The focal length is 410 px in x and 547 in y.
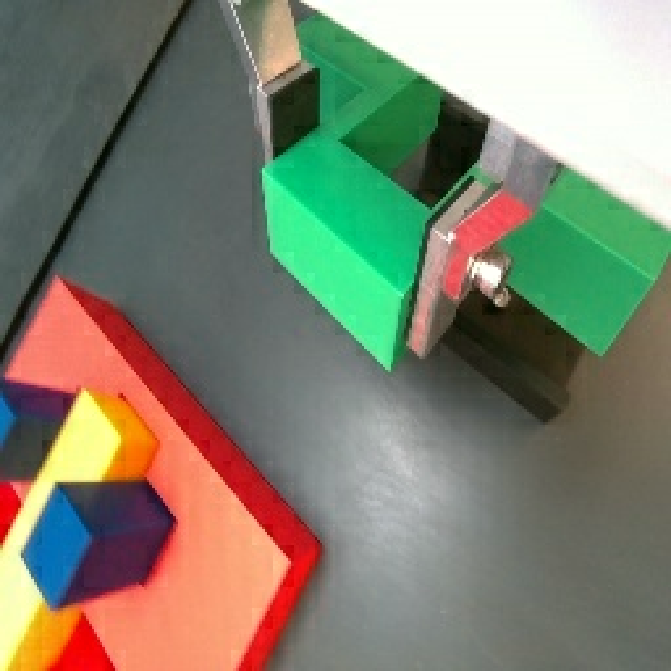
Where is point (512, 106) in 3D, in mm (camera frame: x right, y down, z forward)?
(30, -29, 67)

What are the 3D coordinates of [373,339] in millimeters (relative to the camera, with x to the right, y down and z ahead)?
(17, 0, 148)

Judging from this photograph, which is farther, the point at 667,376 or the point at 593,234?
the point at 667,376

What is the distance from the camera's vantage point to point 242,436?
284 millimetres

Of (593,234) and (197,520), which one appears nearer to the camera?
(593,234)

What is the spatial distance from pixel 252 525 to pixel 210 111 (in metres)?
0.26

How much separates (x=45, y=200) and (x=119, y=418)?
224mm

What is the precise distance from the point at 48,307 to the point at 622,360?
36.7 centimetres

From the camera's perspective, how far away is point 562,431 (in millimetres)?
224

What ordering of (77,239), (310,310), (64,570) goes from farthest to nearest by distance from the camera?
(77,239)
(310,310)
(64,570)

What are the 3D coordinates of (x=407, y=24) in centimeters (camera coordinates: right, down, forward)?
(1.4, -4.2, 7.2)

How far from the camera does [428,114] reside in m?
0.20

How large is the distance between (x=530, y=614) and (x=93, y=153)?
426 mm

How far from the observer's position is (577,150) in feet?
0.21

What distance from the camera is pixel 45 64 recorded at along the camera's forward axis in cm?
34.4

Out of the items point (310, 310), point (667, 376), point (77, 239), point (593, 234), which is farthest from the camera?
point (77, 239)

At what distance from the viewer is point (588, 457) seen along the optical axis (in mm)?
218

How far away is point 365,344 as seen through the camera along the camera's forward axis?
6.06 inches

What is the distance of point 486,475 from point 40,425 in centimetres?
24.5

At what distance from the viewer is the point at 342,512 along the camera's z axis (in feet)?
0.83

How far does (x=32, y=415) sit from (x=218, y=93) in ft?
0.79

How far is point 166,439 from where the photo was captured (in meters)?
0.24
